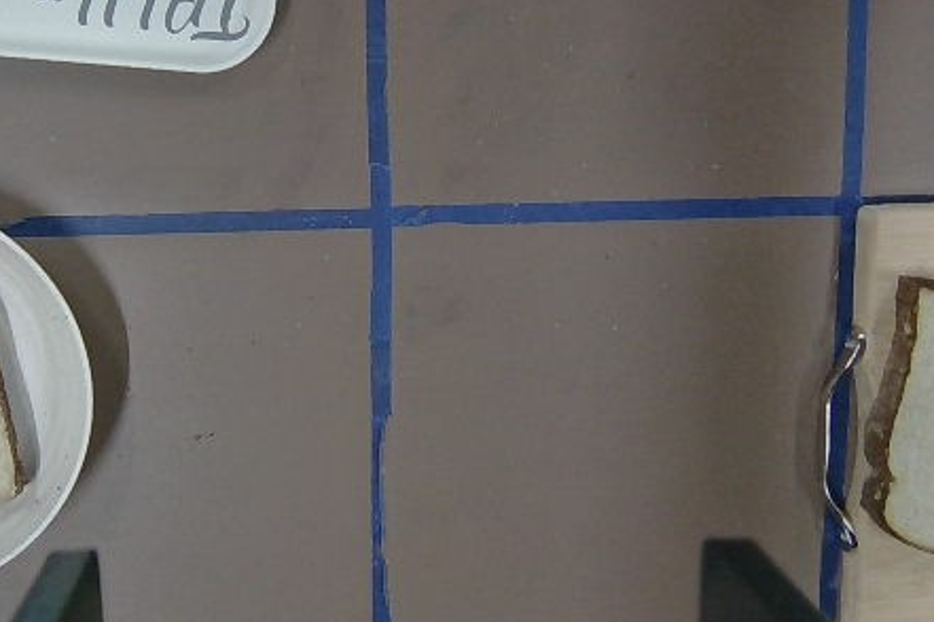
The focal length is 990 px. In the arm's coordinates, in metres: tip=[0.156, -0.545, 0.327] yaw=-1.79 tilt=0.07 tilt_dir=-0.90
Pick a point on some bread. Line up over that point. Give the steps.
Bread: pixel (932, 422)
Going straight down, the gripper lands at: (320, 288)
Offset right in the picture ≈ 0.298 m
Offset up in the picture ≈ -0.070 m
Picture right, in the arm's axes = (cos(yaw), sin(yaw)) = (cos(-1.79), sin(-1.79)) = (-0.217, -0.976)
Picture up, in the arm's axes = (-sin(yaw), cos(yaw)) = (0.976, -0.217)
Move = offset right * picture right + offset up * picture up = 0.298 * (-0.217, -0.976) + (-0.070) * (0.976, -0.217) = (-0.133, -0.276) m
Target = tip + move = (0.156, -0.545) + (-0.133, -0.276) = (0.023, -0.821) m
Distance to move = sqrt((-0.133)^2 + (-0.276)^2) = 0.306 m
Lined up to begin with (within 0.02 m)? 0.306 >= 0.02, so no
